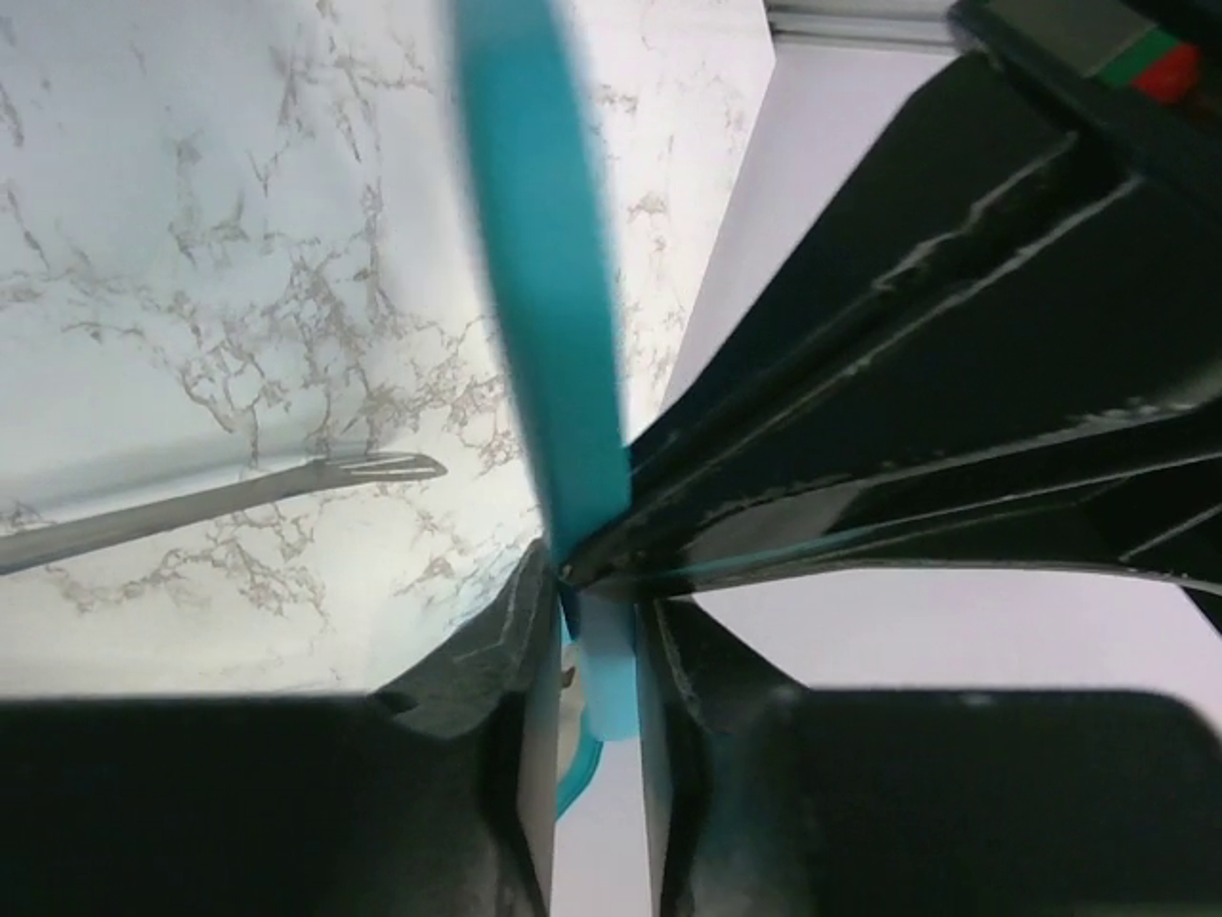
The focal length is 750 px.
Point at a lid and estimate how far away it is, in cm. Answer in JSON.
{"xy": [545, 289], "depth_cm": 8.0}
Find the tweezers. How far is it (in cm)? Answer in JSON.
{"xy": [210, 501], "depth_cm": 28.3}
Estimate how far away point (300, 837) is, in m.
0.03
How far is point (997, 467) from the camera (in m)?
0.09
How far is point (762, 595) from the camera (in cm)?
65.5
